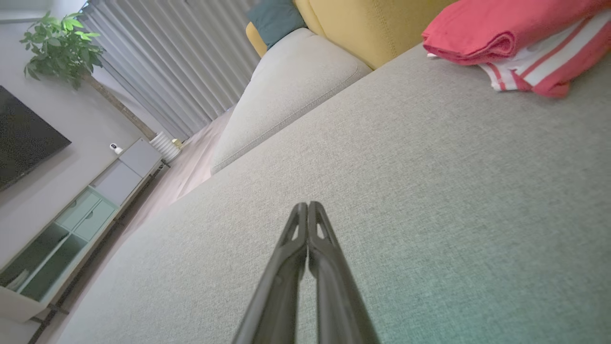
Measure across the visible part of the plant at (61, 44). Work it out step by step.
True size ≈ 68.0 cm
Edges: (61, 19), (62, 81)
Size in the image = √((62 - 61)² + (81 - 19)²) = 62 px
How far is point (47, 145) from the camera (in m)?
2.098
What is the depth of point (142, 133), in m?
3.264
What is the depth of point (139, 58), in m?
3.254
